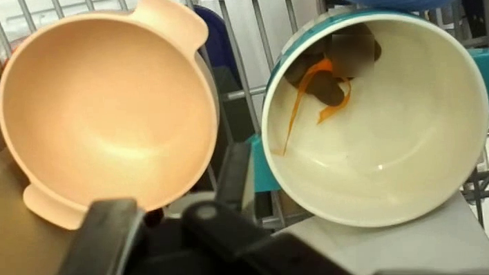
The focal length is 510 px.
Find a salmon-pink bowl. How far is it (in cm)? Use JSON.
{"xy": [108, 96], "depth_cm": 32.5}
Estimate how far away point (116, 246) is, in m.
0.101
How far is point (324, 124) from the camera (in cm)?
34.0
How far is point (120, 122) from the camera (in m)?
0.331
